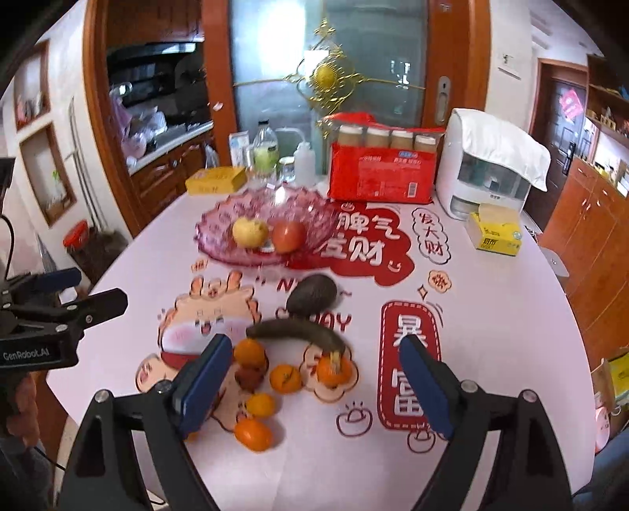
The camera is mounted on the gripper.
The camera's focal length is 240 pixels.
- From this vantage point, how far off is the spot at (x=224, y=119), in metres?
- about 0.653 metres
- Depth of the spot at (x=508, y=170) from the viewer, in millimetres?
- about 421 millimetres
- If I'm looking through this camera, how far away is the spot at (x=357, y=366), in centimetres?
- about 30.4 centimetres
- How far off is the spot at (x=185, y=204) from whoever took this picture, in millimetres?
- about 635 millimetres
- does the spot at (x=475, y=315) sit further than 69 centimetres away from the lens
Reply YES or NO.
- NO
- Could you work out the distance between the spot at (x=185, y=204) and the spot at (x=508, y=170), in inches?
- about 35.8 inches
